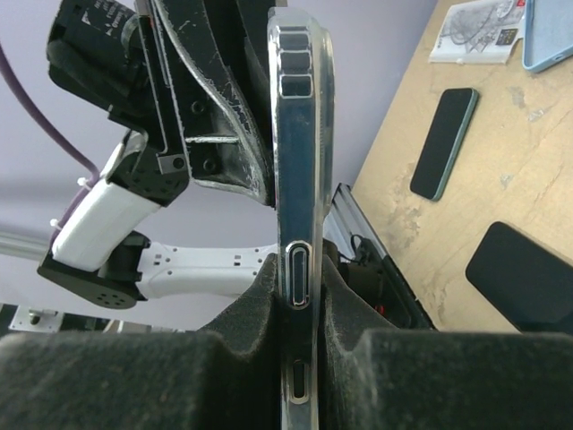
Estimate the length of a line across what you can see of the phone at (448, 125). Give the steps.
Physical size: about 14.5 cm
Endpoints: (422, 196), (463, 88)
Size in the image = sqrt((463 - 422)^2 + (196 - 88)^2) = 116 px
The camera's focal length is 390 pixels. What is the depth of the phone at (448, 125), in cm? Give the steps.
Distance from the camera = focal length * physical size / size in the image = 390 * 14.5 / 116 = 48.8 cm
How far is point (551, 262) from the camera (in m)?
0.327
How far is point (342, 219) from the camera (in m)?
0.758
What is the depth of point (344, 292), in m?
0.103
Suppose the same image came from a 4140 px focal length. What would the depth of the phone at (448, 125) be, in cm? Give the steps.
Distance from the camera = focal length * physical size / size in the image = 4140 * 14.5 / 116 = 517.5 cm
